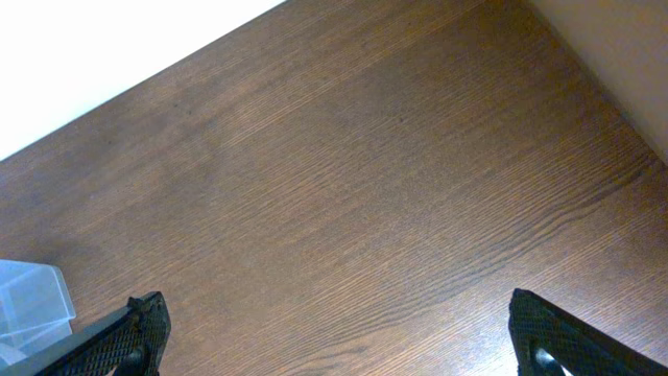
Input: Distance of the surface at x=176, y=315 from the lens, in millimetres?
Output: 376 millimetres.
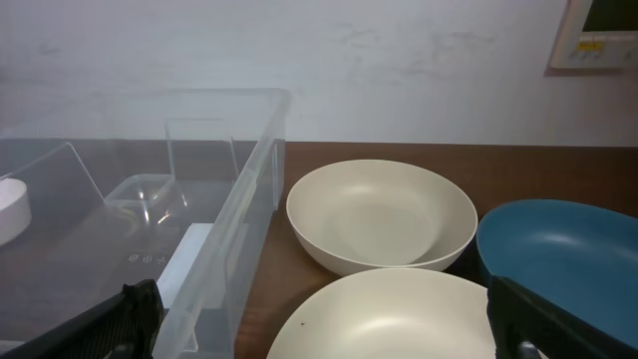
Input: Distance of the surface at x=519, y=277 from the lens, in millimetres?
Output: 315 millimetres.
